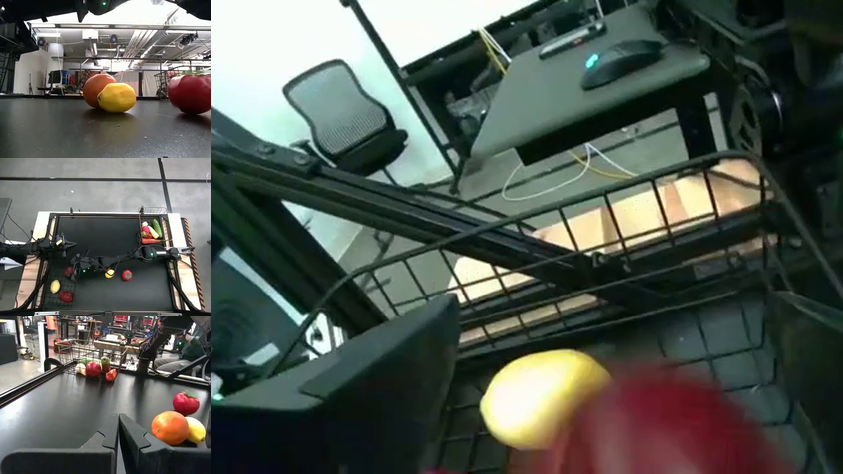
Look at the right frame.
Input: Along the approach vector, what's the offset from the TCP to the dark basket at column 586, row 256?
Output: Something like 17.4 cm.
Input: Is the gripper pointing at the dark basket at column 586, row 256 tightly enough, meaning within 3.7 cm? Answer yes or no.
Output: no
